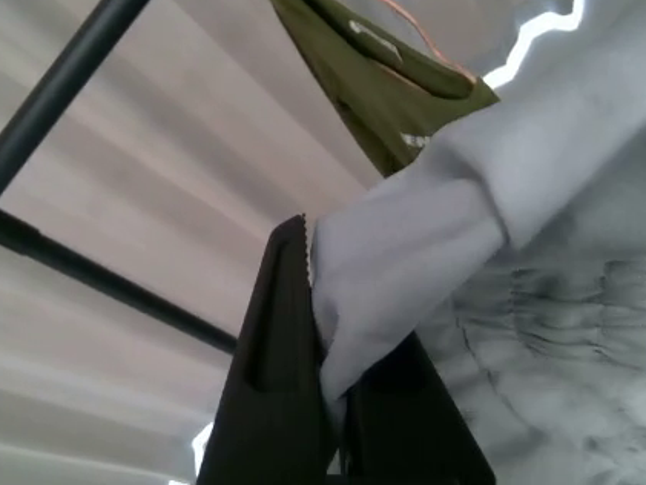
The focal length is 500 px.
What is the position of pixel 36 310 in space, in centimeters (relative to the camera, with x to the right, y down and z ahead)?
(-65.7, 15.7, 107.7)

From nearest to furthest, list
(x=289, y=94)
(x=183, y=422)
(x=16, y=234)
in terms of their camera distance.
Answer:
(x=16, y=234), (x=289, y=94), (x=183, y=422)

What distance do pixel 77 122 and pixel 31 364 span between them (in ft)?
1.99

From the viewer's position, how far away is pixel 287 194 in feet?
4.49

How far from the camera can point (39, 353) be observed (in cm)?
114.1

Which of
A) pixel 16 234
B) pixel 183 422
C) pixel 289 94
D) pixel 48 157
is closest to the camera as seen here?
pixel 16 234

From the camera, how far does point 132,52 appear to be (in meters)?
0.97

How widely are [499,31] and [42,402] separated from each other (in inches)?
64.56

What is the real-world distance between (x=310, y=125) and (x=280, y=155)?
0.11 metres

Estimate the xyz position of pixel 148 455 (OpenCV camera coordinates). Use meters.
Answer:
(-0.538, 0.656, 1.478)

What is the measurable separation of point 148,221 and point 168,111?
0.897 ft

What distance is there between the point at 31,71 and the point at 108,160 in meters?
0.24

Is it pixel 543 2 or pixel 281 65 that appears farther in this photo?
pixel 543 2

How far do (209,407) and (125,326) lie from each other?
1.508 feet

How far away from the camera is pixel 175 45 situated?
1022 mm

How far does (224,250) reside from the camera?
4.430 feet

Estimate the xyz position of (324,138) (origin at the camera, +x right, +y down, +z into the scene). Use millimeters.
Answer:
(2, -276, 1342)

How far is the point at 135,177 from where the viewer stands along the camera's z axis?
3.644ft

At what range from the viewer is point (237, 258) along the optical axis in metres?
1.38

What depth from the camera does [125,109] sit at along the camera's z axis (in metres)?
1.02

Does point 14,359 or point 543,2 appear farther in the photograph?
point 543,2

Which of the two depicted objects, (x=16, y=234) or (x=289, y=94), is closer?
(x=16, y=234)

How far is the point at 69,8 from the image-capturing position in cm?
87.0
